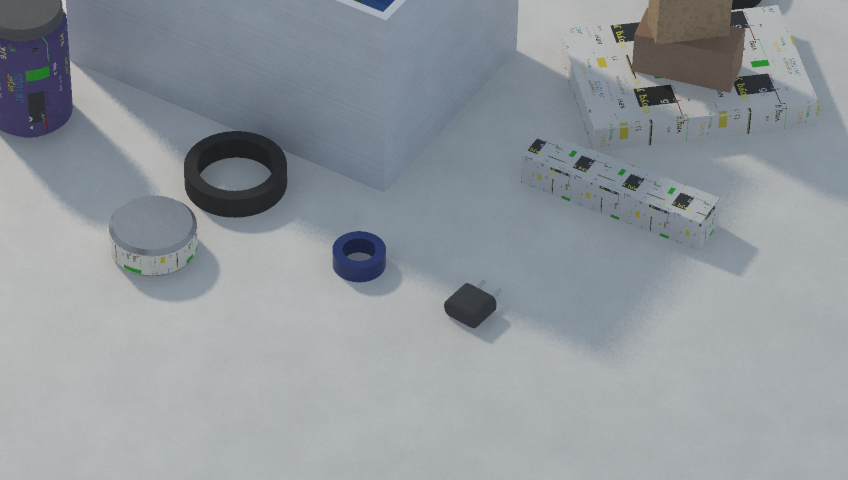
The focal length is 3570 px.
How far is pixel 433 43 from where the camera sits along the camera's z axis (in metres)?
3.501

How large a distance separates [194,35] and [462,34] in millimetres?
266

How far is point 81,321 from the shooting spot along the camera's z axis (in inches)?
133.52

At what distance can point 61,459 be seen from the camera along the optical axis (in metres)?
3.259

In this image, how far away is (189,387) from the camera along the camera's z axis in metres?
3.329

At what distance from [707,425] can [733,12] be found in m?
0.571

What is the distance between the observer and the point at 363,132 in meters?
3.495

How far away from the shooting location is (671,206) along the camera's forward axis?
3469mm

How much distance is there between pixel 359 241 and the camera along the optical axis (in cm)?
345.7

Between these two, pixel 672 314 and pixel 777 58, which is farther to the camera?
pixel 777 58

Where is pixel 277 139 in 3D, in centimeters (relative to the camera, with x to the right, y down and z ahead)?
(-14.6, -10.0, 357.1)

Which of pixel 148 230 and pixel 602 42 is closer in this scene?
pixel 148 230

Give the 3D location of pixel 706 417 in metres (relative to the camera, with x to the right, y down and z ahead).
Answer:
(0.262, 0.164, 3.311)

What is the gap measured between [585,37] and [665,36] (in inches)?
4.62

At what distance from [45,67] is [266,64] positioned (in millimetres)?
218

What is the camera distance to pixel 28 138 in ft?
11.754
